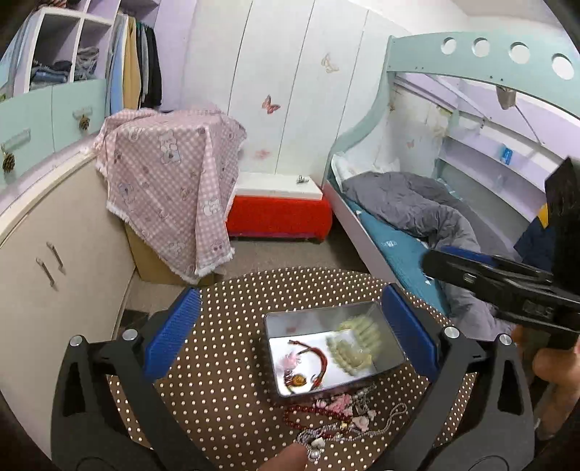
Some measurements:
What's the spatial distance between the surface at (352,233) and the grey metal tin at pixel (390,356)? Give it in cm. Digits only.

109

What's the spatial distance between the round brown polka-dot table at pixel (225,391) and the surface at (417,237)? Give it in cm. Digits only.

121

What's the spatial distance between the grey blanket at pixel (416,210) and the pink checked cloth at pixel (170,180)? Give it in cm. Digits only.

121

What's the spatial distance between the surface at (293,125) and the red bench at pixel (279,214)? Give it in cm. Digits only.

63

What's the spatial distance between the surface at (417,220) and the surface at (471,310)? Give it in cm. Digits only.

63

